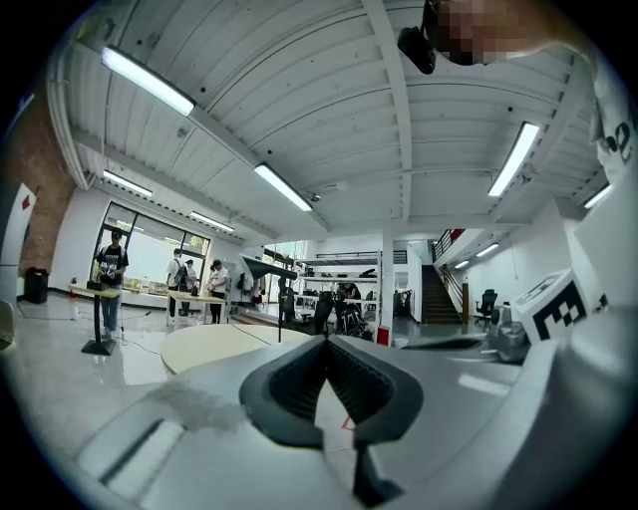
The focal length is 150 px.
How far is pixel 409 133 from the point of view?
3.191ft

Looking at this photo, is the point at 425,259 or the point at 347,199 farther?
the point at 425,259

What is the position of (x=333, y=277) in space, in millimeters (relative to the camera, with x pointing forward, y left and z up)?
(2789, -221, -352)

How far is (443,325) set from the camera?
303.2 cm

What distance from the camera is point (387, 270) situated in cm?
258.8

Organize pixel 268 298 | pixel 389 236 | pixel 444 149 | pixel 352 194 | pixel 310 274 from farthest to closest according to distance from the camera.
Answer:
pixel 268 298
pixel 310 274
pixel 389 236
pixel 352 194
pixel 444 149

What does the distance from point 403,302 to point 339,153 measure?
15.359 ft

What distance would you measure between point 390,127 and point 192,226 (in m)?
4.580

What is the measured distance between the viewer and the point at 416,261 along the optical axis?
12.895 ft

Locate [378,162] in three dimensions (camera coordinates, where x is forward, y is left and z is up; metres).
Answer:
(1.558, -0.677, 1.151)

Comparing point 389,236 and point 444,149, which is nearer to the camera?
point 444,149

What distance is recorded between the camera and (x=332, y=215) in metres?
2.891

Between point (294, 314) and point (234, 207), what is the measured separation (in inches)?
94.96

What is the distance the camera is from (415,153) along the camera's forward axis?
132.5 cm

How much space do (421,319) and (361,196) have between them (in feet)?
11.483

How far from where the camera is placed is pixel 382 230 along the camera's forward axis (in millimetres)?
2801

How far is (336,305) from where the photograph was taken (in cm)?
197.6

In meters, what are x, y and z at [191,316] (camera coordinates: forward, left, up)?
(2.666, 2.946, -1.311)

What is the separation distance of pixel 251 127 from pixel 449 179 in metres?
2.502

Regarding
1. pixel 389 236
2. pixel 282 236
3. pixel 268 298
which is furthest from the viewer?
pixel 268 298

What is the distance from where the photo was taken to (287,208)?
277.6 cm

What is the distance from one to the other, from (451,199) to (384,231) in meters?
1.306

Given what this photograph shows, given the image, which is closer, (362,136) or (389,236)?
(362,136)
